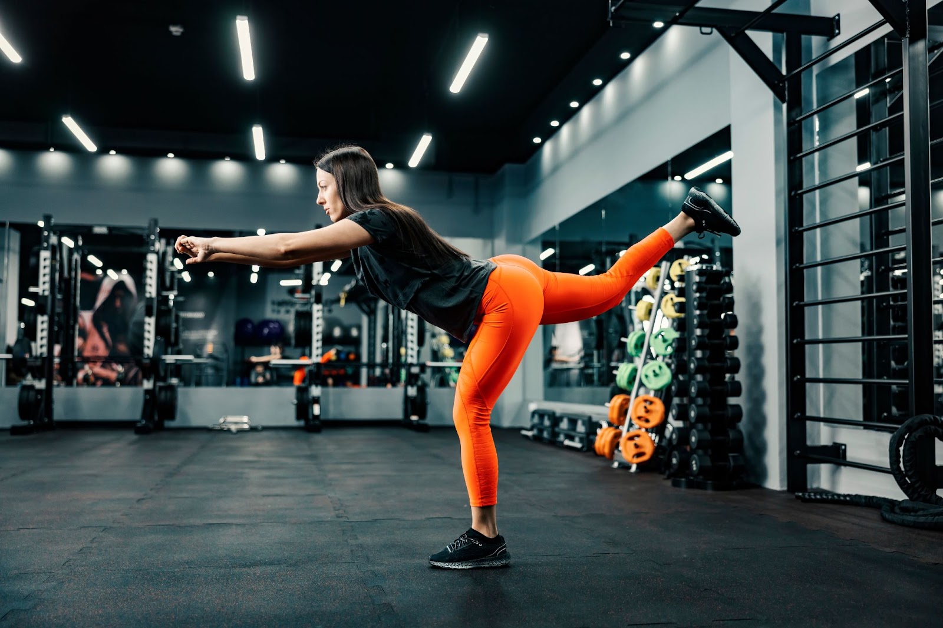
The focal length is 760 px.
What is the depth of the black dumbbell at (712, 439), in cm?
420.7
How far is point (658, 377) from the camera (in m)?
4.887
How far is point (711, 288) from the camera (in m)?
4.320
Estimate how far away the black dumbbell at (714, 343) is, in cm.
427.3
